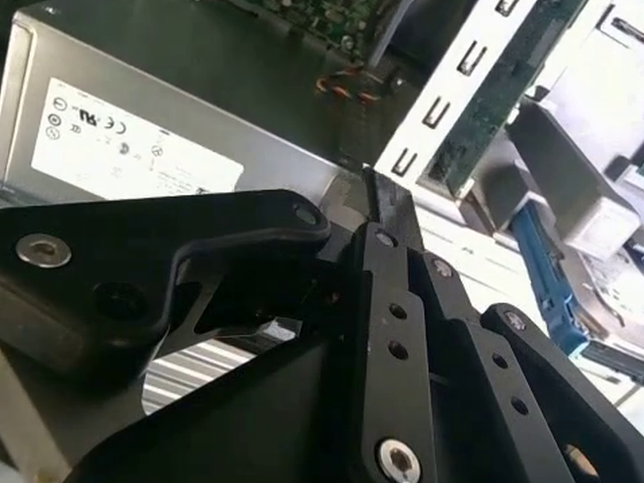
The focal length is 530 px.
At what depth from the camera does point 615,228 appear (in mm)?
235

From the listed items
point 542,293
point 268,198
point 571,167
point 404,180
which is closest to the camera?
point 268,198

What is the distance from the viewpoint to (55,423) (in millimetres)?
66

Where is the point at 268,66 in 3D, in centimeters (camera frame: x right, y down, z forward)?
(-2.7, -8.8, 26.6)

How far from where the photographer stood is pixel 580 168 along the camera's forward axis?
0.262 meters

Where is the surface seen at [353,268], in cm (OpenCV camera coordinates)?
(0.6, 0.5, 10.7)

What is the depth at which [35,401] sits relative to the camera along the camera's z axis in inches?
2.64

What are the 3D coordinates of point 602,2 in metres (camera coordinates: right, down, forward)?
(0.135, -0.116, 0.241)

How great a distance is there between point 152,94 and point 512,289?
0.339 metres

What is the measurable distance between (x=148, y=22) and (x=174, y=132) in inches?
2.52

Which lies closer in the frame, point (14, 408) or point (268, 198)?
point (14, 408)

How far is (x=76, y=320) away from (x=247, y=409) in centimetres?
2.4

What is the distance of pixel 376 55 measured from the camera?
18.9 cm

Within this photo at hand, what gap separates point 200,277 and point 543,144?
0.274 metres

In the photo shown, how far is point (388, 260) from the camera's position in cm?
11.2

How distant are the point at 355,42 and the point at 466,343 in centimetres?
27.2

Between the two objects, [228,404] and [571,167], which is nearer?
[228,404]

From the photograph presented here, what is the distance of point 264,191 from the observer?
11.4cm

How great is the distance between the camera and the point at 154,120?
0.211m

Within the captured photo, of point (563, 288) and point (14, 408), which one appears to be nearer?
point (14, 408)

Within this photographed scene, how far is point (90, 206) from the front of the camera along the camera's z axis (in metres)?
0.086

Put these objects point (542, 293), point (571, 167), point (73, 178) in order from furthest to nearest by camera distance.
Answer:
point (542, 293) → point (571, 167) → point (73, 178)

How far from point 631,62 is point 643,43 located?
0.043ft
